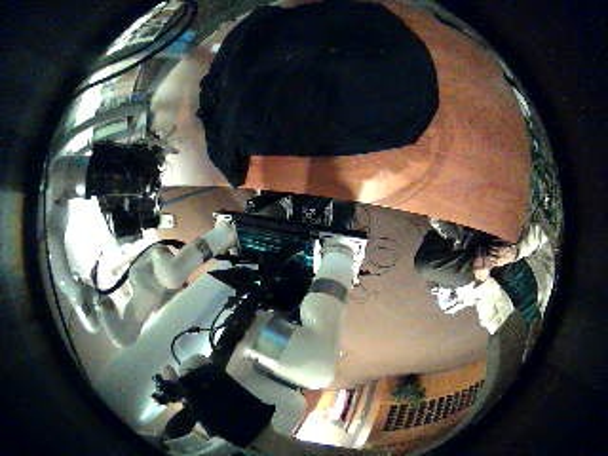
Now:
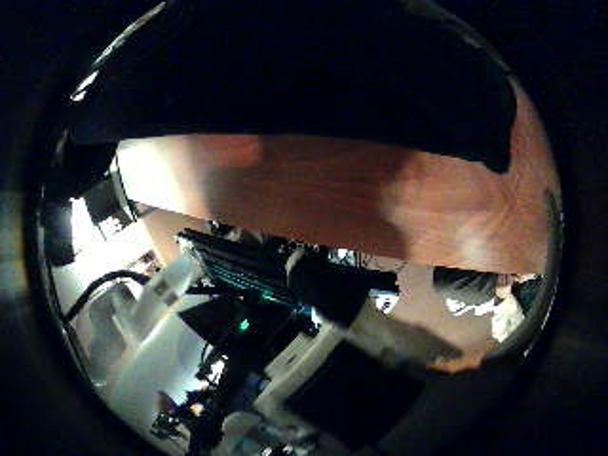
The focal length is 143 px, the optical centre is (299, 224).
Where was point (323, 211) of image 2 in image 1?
[323, 181]
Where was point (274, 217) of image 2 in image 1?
[303, 184]
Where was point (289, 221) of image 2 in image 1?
[310, 185]
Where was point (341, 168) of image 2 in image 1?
[329, 165]
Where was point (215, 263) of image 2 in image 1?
[245, 232]
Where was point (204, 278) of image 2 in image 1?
[232, 247]
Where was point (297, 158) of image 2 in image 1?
[314, 162]
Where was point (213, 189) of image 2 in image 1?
[275, 172]
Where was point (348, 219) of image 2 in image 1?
[332, 183]
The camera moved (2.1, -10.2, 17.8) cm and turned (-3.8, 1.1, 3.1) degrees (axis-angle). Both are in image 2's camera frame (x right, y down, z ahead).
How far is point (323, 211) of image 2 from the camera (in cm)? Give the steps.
Match in image 1: (323, 181)
Lens distortion: small
Corrected for the turn = (323, 181) rotated by (3.8, -1.1, -3.1) degrees = (318, 169)
Parallax in y = 169 − 211 = -42 px
Pixels from centre = 169 − 224 = -55 px
Depth = (focal length × move down − pixels from centre × move ahead) ÷ parallax = (143 × (-10.2) − (-55) × 17.8) ÷ (-42) = (-1458.6 − (-979)) ÷ (-42) = -479.6 ÷ (-42) = 11.4 cm
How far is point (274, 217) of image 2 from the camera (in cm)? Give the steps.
Match in image 1: (303, 184)
Lens distortion: small
Corrected for the turn = (303, 184) rotated by (3.8, -1.1, -3.1) degrees = (298, 173)
Parallax in y = 173 − 217 = -44 px
Pixels from centre = 173 − 224 = -51 px
Depth = (focal length × move down − pixels from centre × move ahead) ÷ parallax = (143 × (-10.2) − (-51) × 17.8) ÷ (-44) = (-1458.6 − (-907.8)) ÷ (-44) = -550.8 ÷ (-44) = 12.5 cm
